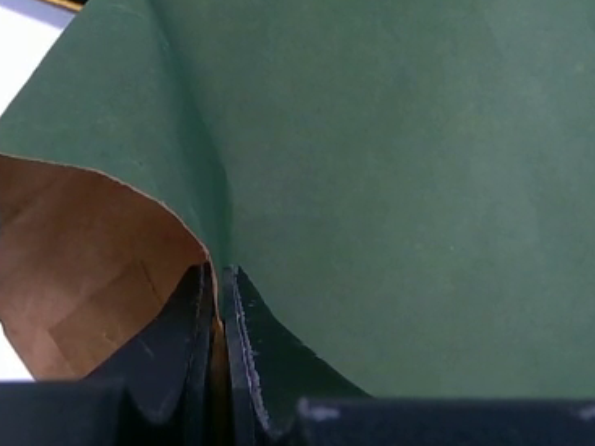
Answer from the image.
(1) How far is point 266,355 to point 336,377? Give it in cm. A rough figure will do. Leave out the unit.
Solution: 1
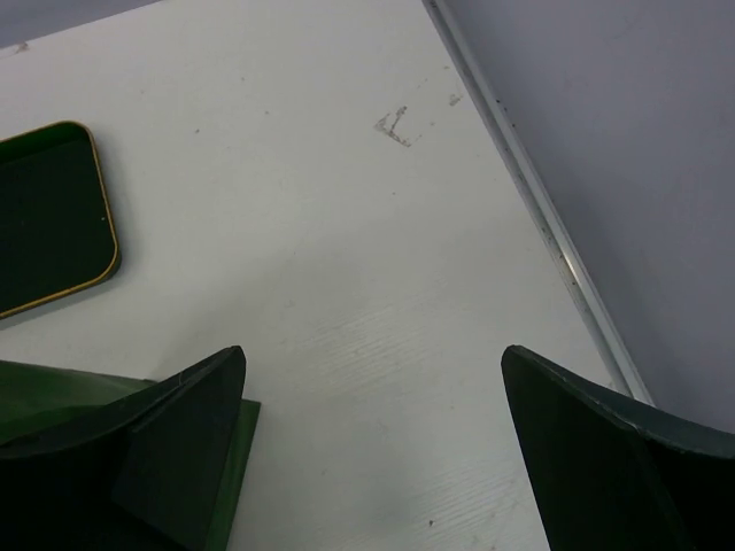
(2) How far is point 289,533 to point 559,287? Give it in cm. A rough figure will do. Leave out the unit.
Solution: 32
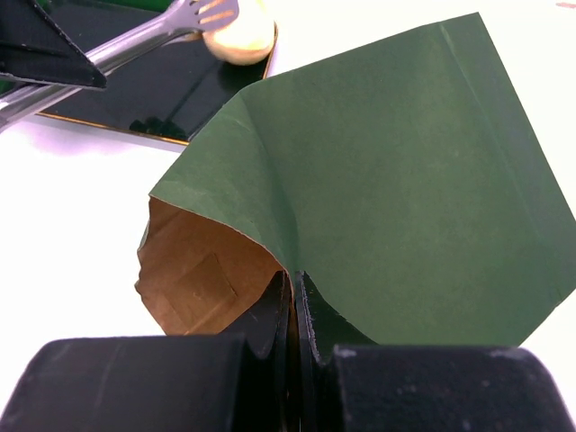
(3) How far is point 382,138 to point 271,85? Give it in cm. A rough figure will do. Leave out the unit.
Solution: 6
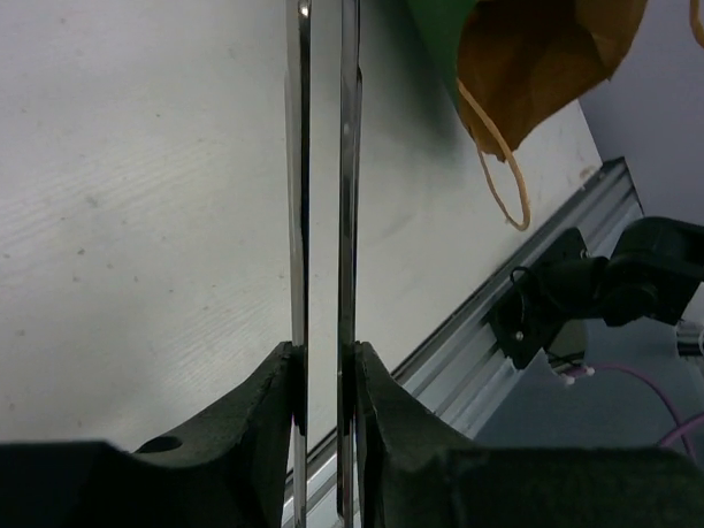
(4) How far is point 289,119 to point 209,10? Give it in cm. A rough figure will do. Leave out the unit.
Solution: 9
